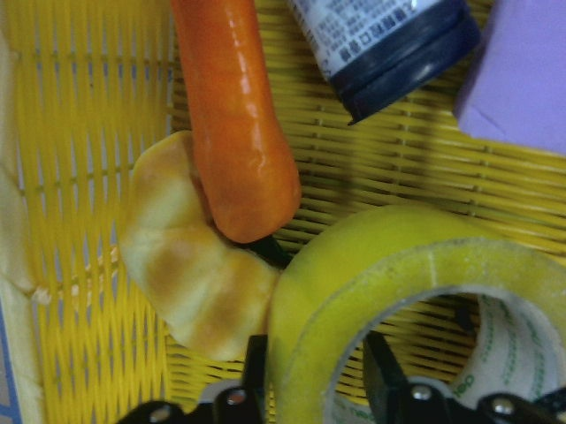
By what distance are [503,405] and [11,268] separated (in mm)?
163

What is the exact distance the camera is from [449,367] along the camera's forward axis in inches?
7.58

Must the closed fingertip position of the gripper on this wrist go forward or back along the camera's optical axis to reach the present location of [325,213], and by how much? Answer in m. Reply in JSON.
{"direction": "forward", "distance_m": 0.026}

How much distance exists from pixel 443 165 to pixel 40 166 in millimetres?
154

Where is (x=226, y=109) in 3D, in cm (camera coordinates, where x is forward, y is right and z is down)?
(13.8, -2.0, -3.5)

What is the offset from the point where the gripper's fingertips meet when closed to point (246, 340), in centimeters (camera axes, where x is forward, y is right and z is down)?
(0.7, -2.7, -0.5)

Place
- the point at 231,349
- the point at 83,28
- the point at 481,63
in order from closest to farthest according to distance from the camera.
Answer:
1. the point at 481,63
2. the point at 83,28
3. the point at 231,349

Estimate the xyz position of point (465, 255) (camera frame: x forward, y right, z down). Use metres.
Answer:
(0.115, 0.050, 0.012)

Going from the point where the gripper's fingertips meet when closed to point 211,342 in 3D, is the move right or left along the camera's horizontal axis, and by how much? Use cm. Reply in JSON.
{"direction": "left", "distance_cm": 4.2}

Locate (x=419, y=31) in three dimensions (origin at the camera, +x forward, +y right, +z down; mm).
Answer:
(111, 37, -49)

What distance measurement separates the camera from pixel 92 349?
0.182 m

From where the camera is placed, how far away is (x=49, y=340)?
0.537ft

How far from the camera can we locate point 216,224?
17.0 cm

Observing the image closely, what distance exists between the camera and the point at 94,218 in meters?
0.168

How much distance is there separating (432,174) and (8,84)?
0.519 feet

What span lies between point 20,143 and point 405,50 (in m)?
0.127

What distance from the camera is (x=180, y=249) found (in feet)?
0.536

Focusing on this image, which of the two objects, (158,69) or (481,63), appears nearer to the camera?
(481,63)

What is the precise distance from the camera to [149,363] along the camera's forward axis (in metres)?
0.212

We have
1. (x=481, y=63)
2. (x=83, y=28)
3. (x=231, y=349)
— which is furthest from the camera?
(x=231, y=349)

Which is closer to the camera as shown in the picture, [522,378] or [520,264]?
[520,264]

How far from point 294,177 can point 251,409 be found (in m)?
0.083

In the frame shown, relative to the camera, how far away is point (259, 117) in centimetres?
14.0

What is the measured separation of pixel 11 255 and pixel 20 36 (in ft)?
0.245

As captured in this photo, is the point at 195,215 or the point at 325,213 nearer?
the point at 195,215

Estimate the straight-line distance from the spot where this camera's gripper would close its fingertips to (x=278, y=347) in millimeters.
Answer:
32

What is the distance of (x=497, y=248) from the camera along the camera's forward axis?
4.51 inches
